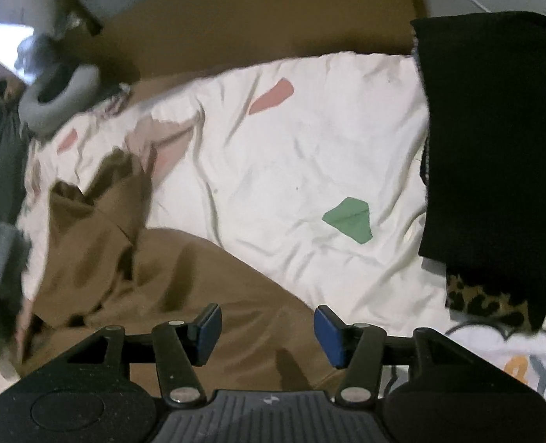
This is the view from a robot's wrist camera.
Query: I'd like the distance from the camera to point (252, 47). Answer in cm. Just the number.
Result: 48.7
Query: Tell which is farther away: point (299, 142) or point (223, 115).
Result: point (223, 115)
Query: Is point (363, 156) or is point (416, 254) the farther one from the camera?
Result: point (363, 156)
Query: Roughly how far is point (351, 88) from point (363, 156) in the actual scene, in cm? Just the number.
Result: 12.2
Query: What distance separates point (223, 115) from point (252, 47), in cm? Just the number.
Result: 18.6
